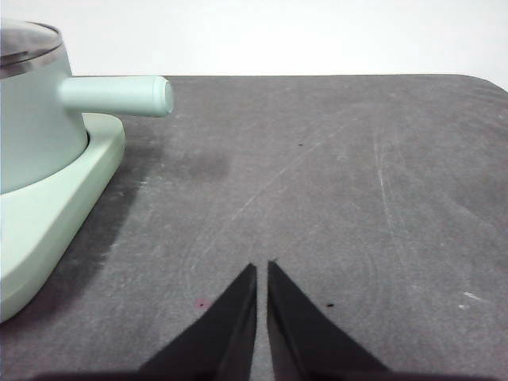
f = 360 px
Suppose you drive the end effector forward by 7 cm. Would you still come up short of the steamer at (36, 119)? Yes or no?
yes
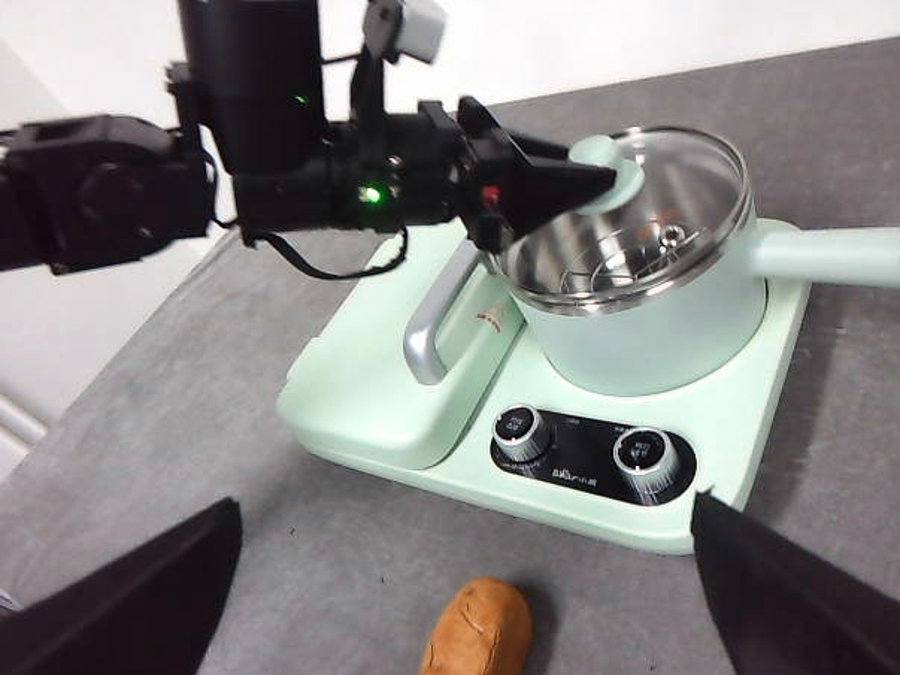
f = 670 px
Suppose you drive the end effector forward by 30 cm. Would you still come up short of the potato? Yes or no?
no
